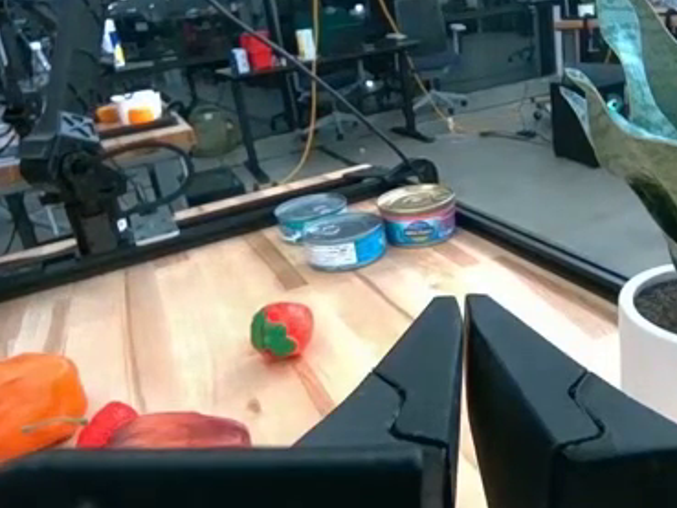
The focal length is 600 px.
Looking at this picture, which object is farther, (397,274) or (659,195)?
(397,274)

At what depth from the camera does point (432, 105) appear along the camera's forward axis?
5477 millimetres

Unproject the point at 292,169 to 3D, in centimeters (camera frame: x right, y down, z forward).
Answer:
(-33.8, -64.9, 464.8)

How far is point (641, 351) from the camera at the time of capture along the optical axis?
293 millimetres

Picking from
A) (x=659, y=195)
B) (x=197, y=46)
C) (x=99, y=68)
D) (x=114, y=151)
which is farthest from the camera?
(x=197, y=46)

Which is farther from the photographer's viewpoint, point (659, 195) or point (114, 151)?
point (114, 151)

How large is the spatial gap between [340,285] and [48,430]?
0.264m

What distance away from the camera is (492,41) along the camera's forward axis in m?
5.219

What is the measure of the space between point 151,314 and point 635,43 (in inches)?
19.24

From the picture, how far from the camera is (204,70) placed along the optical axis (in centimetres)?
488.8

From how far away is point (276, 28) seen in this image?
173.88 inches

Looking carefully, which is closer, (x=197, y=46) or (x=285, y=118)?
(x=197, y=46)

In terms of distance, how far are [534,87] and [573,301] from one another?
17.701ft

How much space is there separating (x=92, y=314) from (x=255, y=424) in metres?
0.291

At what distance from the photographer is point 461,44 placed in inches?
204.53

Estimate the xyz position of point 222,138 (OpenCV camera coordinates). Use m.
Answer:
(-0.948, -0.969, 5.121)

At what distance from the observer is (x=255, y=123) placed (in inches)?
202.61

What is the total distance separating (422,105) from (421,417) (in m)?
5.651

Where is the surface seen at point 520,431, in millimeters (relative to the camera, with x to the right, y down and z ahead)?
(21, 21, 69)

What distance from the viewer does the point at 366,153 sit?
468.1 cm

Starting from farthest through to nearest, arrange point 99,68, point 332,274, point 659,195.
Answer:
point 99,68, point 332,274, point 659,195

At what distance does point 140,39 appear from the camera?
4498mm

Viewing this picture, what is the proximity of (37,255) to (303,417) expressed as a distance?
0.533m
